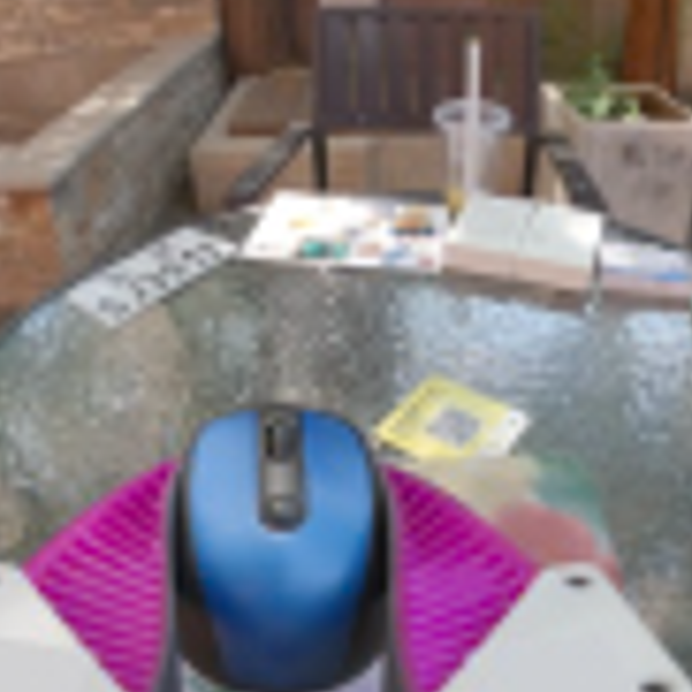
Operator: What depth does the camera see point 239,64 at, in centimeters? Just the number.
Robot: 314
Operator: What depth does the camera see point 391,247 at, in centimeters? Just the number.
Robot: 70
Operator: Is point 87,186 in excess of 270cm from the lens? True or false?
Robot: False
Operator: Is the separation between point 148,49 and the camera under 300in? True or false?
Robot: True
